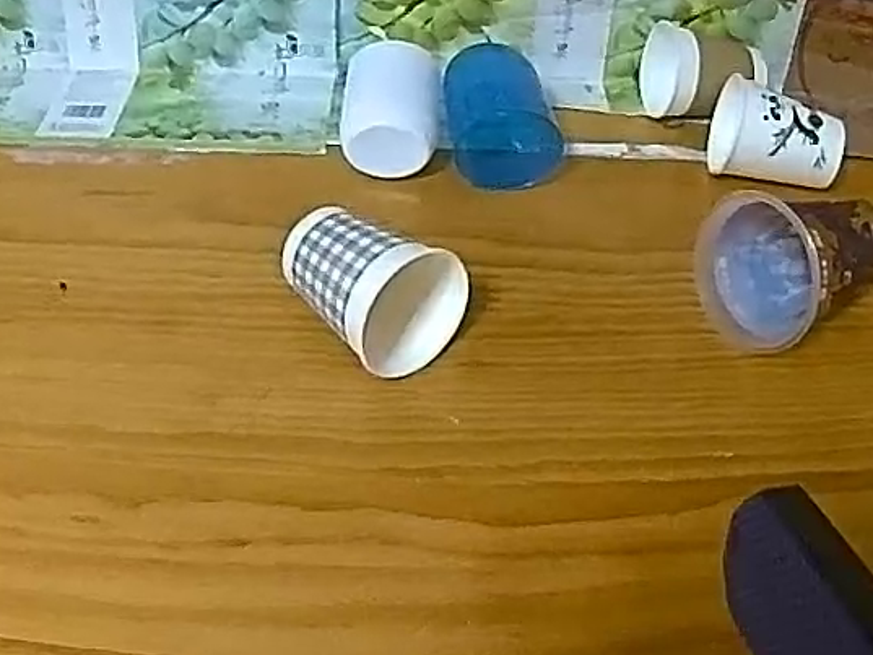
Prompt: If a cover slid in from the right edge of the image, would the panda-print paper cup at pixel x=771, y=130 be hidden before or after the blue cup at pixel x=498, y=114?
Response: before

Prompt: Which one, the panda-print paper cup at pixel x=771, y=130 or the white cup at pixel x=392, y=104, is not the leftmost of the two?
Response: the panda-print paper cup

